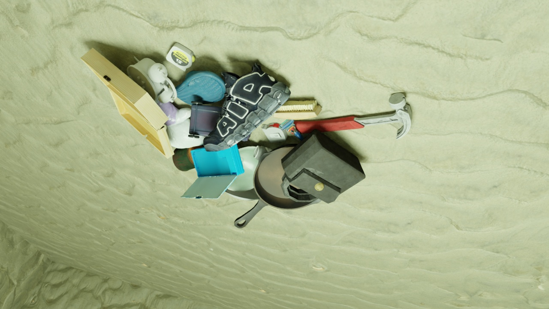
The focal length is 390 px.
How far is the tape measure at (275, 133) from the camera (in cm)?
111.3
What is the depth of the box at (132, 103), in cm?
107.3
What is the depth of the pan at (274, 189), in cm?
117.7
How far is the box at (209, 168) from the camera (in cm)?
112.5
